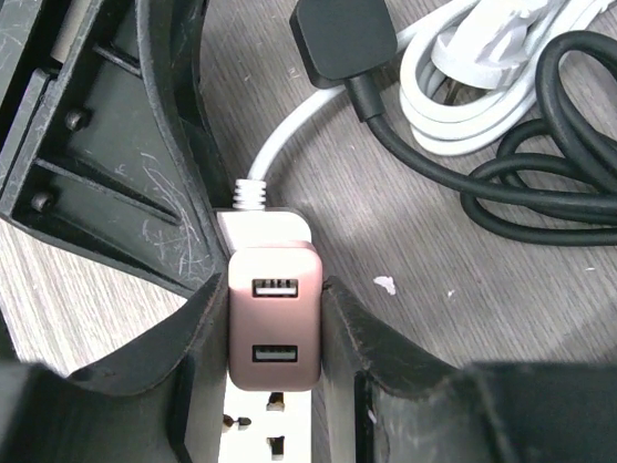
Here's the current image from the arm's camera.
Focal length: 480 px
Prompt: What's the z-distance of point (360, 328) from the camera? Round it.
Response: 10 centimetres

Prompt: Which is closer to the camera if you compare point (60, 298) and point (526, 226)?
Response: Point (526, 226)

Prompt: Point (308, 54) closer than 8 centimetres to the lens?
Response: No

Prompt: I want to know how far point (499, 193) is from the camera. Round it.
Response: 19 centimetres

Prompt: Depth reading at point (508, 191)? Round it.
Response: 19 centimetres

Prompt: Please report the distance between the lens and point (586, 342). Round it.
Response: 20 centimetres

